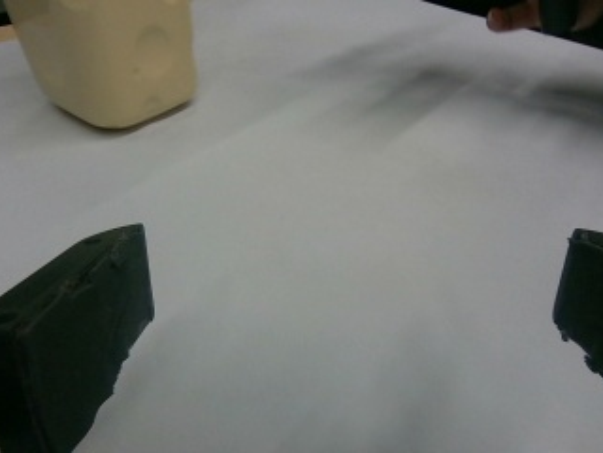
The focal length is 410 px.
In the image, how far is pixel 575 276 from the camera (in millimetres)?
80

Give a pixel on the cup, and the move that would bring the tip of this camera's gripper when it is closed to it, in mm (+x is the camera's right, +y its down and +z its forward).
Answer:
(108, 57), offset (-120, -96, 118)

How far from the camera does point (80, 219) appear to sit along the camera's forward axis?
209 millimetres

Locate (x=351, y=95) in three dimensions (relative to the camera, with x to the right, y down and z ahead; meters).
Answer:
(0.041, -0.106, 0.329)

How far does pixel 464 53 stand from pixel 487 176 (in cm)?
21.8

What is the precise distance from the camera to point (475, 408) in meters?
0.151

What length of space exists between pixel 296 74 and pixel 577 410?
0.303 m

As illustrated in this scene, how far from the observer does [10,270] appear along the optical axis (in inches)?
7.23

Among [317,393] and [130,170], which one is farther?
[130,170]

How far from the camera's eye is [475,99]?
34.1 cm

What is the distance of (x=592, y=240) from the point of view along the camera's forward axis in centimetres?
7.7

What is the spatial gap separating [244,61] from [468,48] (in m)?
0.242

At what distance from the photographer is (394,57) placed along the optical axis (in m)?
0.394

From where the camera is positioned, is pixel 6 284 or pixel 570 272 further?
pixel 6 284

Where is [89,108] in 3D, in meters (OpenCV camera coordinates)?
(-0.127, -0.071, 0.249)

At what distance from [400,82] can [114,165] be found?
0.799 feet

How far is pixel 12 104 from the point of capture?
0.283 m

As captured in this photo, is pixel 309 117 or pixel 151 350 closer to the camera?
pixel 151 350
